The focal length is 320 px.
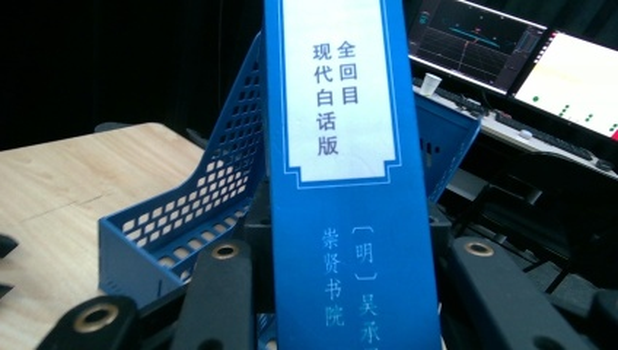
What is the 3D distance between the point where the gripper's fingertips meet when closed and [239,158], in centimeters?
35.5

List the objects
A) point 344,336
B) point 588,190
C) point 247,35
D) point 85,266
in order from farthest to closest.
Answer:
point 247,35 > point 588,190 > point 85,266 > point 344,336

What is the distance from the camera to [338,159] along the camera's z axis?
0.230 ft

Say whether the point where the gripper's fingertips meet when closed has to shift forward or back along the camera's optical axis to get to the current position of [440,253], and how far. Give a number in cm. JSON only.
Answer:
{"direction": "back", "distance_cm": 3.5}

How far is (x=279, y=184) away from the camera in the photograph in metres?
0.070

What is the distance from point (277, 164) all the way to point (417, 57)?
1805mm

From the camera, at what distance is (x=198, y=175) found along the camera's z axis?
0.386 meters

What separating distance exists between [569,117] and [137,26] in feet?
6.584

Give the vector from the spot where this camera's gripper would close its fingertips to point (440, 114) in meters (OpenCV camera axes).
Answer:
(0.141, -0.075, 0.245)

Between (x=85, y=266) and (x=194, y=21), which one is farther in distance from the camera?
(x=194, y=21)

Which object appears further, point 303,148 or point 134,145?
point 134,145

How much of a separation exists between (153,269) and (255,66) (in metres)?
0.245

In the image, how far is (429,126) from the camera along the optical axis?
1.199 feet

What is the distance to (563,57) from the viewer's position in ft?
4.664

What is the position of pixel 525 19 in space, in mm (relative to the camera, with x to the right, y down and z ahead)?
(1008, -720, 1460)

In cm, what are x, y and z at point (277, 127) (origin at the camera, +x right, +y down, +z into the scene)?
(-0.7, -1.1, 7.2)

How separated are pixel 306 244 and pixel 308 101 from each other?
0.105 feet

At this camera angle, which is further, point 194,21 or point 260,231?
point 194,21

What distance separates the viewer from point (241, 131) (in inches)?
16.92

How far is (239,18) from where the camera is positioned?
1.535 meters

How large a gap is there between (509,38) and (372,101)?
1813 millimetres

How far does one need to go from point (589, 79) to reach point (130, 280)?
1.884 meters

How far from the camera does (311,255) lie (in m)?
0.068

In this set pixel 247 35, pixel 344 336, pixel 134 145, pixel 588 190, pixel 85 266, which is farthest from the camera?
pixel 247 35

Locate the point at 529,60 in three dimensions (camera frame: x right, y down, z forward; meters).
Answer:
(1.041, -0.537, 1.478)

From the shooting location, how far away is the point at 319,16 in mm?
74

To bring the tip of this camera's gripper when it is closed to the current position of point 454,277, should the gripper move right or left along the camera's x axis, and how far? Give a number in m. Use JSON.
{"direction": "right", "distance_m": 0.023}
